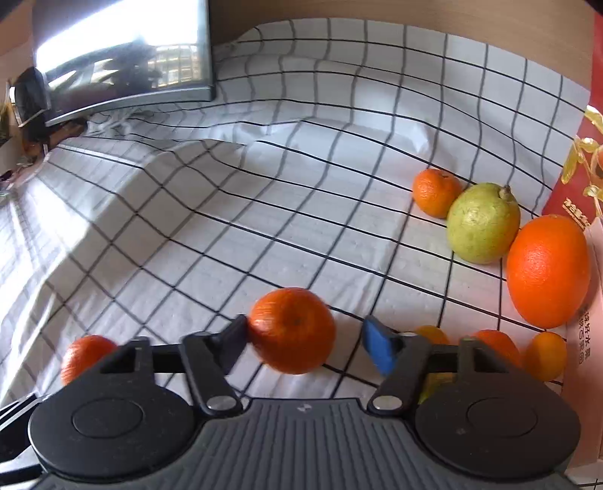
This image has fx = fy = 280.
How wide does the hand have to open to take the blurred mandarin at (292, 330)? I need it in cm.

The blurred mandarin at (292, 330): about 4.5 cm.

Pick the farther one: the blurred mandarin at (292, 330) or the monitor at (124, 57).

My answer is the monitor.

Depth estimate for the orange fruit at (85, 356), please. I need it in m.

The orange fruit at (85, 356) sits about 0.103 m away.

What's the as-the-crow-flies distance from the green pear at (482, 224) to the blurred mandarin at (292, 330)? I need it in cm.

Just about 14.3 cm.

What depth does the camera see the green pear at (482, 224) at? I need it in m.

0.164 m or so.

